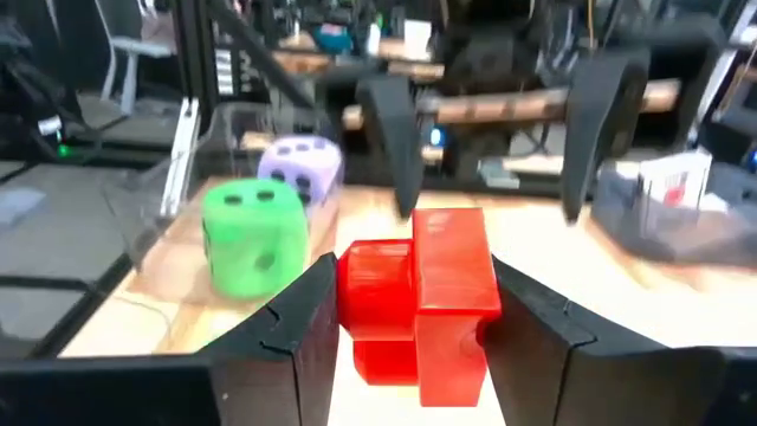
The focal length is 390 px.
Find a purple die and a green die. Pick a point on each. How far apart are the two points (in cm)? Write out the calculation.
Purple die: at (301, 161), depth: about 41.3 cm
Green die: at (253, 212), depth: about 30.3 cm
Difference in the image plane: about 5.6 cm
Depth difference = 41.3 - 30.3 = 11.0 cm
Straight-line distance = sqrt(difference in the image plane^2 + depth difference^2) = sqrt(5.6^2 + 11.0^2) = 12.3 cm
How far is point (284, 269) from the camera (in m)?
0.330
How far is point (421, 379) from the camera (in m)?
0.101
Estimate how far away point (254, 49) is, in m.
0.470
